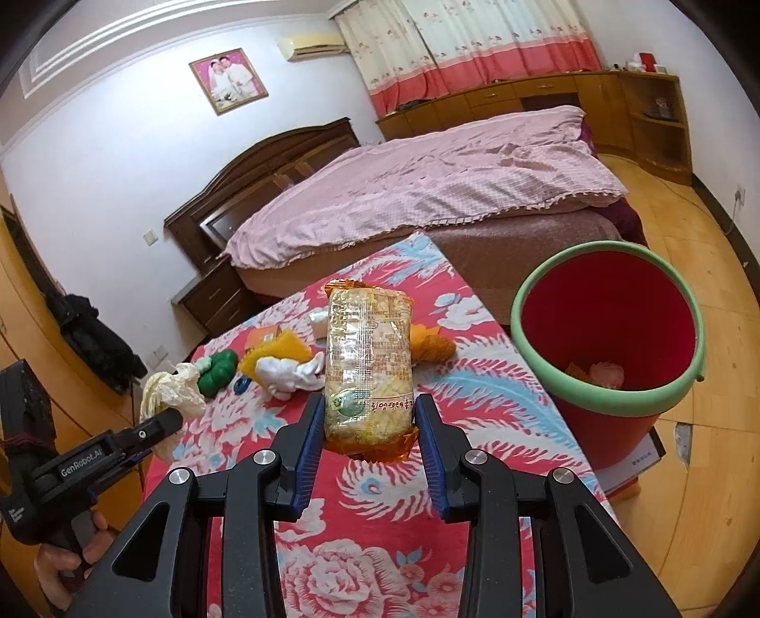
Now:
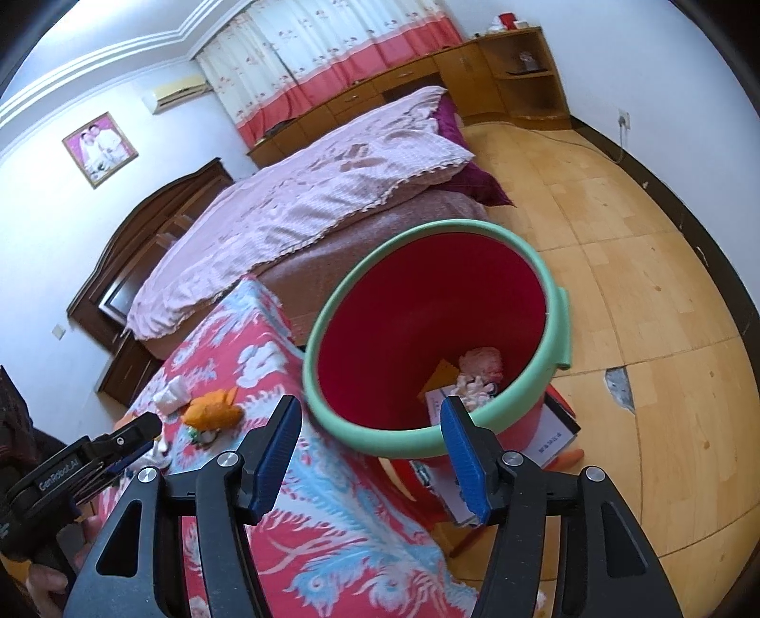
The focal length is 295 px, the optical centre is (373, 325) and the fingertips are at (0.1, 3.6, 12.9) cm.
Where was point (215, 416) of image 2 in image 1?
[436, 346]
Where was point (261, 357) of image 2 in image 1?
[470, 306]
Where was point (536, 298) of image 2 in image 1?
[684, 329]
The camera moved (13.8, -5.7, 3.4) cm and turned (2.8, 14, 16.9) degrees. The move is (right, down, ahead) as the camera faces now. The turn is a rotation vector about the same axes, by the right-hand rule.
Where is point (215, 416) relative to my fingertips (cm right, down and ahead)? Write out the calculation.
Same point in image 1: (436, 346)
Lens distortion: too large to triangulate
Estimated depth: about 22.6 cm
Right of the camera: about -14.1 cm
Down from the camera: about 8.1 cm
Offset = (right, down, depth) - fingertips = (-14.1, 8.1, 22.6) - (0.1, 3.6, 12.9) = (-14.2, 4.5, 9.7) cm
Between the fingers? no
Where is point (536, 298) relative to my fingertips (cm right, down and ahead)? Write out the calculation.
Same point in image 1: (684, 329)
Lens distortion: too large to triangulate
Estimated depth: about 23.7 cm
Right of the camera: about 14.7 cm
Down from the camera: about -2.4 cm
Offset = (right, down, depth) - fingertips = (14.7, -2.4, 23.7) - (0.1, 3.6, 12.9) = (14.6, -6.0, 10.8) cm
Between the fingers? no
